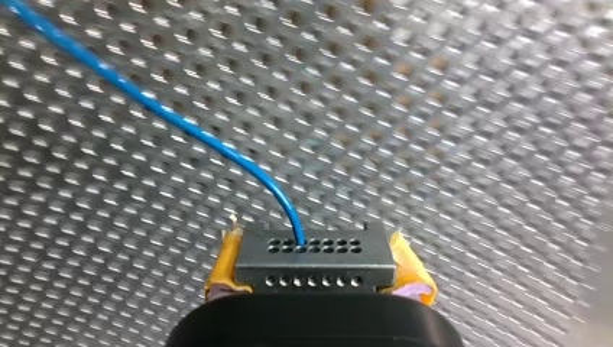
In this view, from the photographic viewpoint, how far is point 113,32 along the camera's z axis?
0.25m

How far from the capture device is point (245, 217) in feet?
1.03

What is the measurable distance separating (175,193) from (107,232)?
64 mm

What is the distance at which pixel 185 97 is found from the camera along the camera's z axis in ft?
0.88

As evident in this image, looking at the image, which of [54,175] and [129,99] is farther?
[54,175]

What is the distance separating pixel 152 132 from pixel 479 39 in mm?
205

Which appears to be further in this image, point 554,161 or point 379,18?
point 554,161

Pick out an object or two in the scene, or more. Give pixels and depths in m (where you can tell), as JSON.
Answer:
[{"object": "black connector", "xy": [315, 260], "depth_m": 0.121}, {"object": "blue cable", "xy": [181, 126]}]

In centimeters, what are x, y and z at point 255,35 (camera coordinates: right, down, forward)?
(-3.0, -8.5, 24.8)

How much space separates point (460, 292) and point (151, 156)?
0.846 ft

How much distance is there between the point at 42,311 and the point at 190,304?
125 millimetres

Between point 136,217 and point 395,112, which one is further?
point 136,217

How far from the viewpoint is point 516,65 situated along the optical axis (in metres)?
0.26

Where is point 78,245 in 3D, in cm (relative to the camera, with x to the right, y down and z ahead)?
(-17.2, 4.4, 32.8)

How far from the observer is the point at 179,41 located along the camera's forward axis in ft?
0.82

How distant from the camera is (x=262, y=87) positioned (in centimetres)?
26.4

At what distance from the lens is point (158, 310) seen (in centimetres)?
36.2

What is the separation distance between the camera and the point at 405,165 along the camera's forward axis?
291 millimetres
